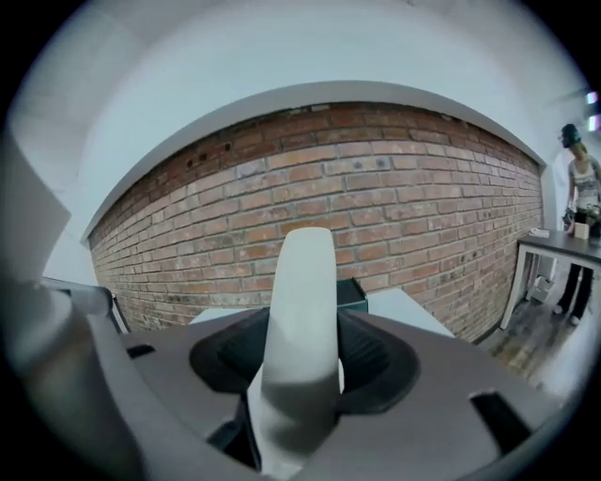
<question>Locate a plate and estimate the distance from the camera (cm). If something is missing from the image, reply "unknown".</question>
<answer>unknown</answer>
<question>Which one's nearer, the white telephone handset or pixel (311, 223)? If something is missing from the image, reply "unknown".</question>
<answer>The white telephone handset.</answer>
